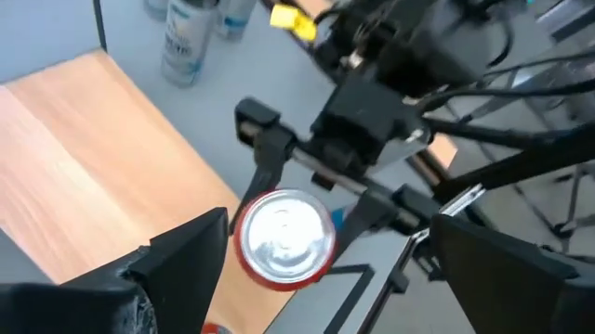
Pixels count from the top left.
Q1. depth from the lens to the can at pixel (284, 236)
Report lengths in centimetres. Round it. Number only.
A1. 18

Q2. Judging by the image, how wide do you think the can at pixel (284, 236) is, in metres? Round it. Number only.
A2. 0.06

